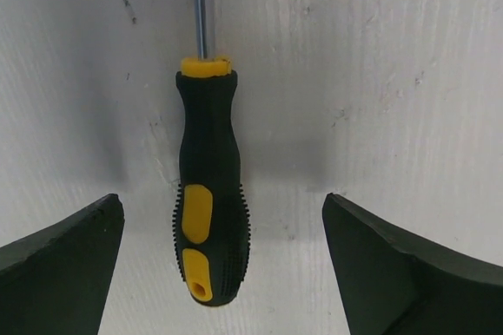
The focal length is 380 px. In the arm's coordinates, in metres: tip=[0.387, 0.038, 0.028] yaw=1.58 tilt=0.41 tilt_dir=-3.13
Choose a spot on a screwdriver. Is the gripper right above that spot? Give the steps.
Screwdriver: pixel (209, 197)
Going straight down, the gripper lands at: (224, 201)
Gap right in the picture: about -0.005 m
Gap up in the picture: about 0.011 m
Picture right, in the arm's axes = (cos(yaw), sin(yaw)) = (cos(1.58), sin(1.58)) = (-0.009, 1.000)
Picture up, in the arm's axes = (-sin(yaw), cos(yaw)) = (-1.000, -0.009)
Move = gap right * picture right + gap up * picture up = -0.005 * (-0.009, 1.000) + 0.011 * (-1.000, -0.009) = (-0.011, -0.005) m
New position = tip + move = (0.387, 0.038) + (-0.011, -0.005) = (0.376, 0.033) m
Distance to move = sqrt((-0.011)^2 + (-0.005)^2) = 0.012 m
Lined up (within 0.02 m)? 0.012 < 0.02, so yes
